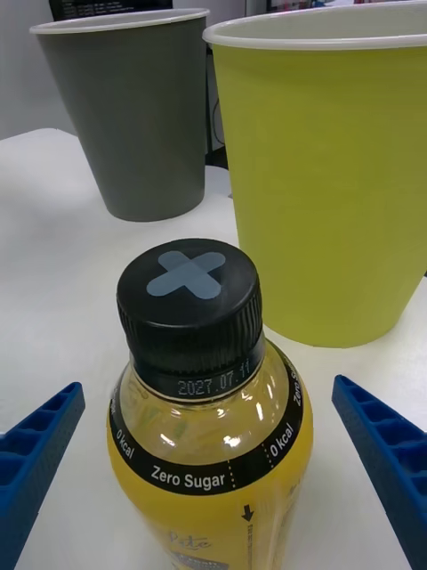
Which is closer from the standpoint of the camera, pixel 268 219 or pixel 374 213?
pixel 374 213

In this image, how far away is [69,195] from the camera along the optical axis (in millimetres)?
589

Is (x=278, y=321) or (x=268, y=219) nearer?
(x=268, y=219)

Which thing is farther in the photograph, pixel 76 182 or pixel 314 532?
pixel 76 182

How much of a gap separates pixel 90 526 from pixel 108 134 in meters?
0.387

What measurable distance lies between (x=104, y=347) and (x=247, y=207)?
7.41 inches

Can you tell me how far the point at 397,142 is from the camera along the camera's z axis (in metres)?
0.174

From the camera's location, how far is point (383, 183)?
192 millimetres

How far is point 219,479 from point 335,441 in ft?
0.579

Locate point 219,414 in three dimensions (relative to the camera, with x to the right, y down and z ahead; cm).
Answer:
(0.3, 3.8, 10.6)

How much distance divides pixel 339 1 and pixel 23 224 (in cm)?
303.3

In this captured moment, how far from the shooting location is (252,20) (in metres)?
0.275

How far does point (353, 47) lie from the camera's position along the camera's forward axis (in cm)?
14.8

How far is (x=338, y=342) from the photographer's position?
0.993 feet

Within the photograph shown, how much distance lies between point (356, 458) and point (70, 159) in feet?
2.373

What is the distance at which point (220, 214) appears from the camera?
50.0 centimetres

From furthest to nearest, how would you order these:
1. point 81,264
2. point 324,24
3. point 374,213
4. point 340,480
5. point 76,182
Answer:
point 76,182
point 81,264
point 324,24
point 340,480
point 374,213

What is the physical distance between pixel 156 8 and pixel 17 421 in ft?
5.991

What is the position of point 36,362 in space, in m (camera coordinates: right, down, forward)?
(-0.162, 0.069, 0.325)

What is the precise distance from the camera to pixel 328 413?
263 mm

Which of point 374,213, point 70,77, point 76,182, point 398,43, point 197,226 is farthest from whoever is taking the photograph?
point 76,182

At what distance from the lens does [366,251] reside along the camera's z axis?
22.8 centimetres

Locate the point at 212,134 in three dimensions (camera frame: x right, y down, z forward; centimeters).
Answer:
(1.8, -112.0, 253.5)
